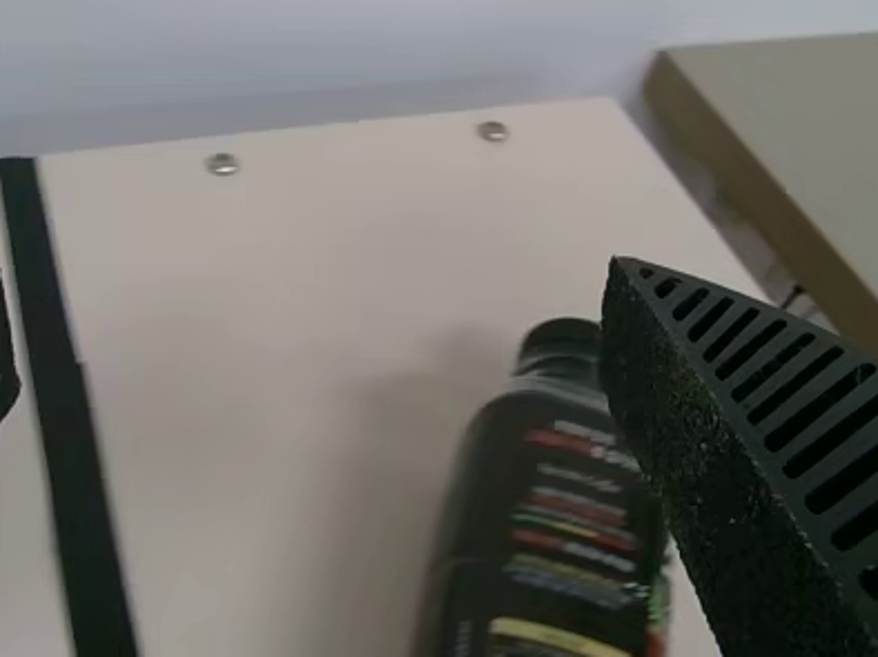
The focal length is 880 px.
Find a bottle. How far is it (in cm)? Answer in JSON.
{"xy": [540, 646], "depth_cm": 21.9}
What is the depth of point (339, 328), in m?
0.347
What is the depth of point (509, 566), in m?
0.236
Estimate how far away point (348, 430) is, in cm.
32.0
